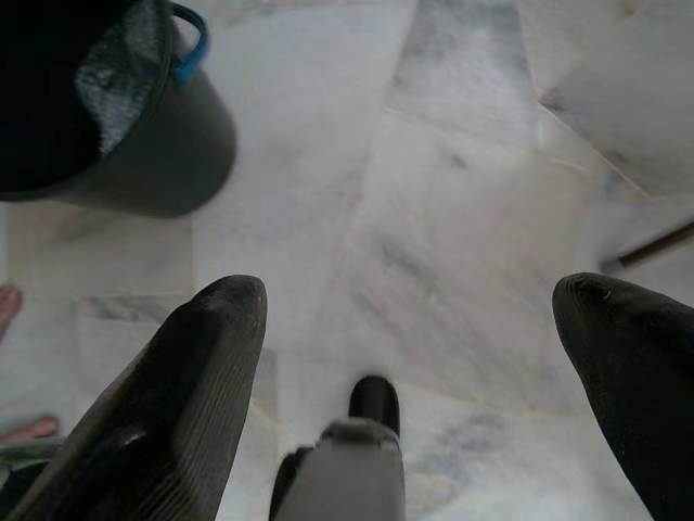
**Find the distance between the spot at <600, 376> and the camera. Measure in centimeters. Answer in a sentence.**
The distance between the lens and the spot at <600, 376> is 8.3 cm.

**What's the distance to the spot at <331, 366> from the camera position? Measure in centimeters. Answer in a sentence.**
Measured from the camera, the spot at <331, 366> is 63.5 cm away.

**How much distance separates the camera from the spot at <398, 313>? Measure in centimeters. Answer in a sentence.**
The spot at <398, 313> is at a depth of 63.3 cm.

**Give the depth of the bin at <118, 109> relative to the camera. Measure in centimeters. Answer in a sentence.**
The bin at <118, 109> lies at roughly 61.2 cm from the camera.

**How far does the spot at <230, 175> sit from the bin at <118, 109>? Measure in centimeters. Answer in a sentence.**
A string stretched from the bin at <118, 109> to the spot at <230, 175> would measure 17.5 cm.

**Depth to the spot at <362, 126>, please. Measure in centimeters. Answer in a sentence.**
The camera sees the spot at <362, 126> at a depth of 66.4 cm.

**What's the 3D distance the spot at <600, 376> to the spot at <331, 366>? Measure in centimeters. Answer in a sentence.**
The vector from the spot at <600, 376> to the spot at <331, 366> has a length of 57.3 cm.

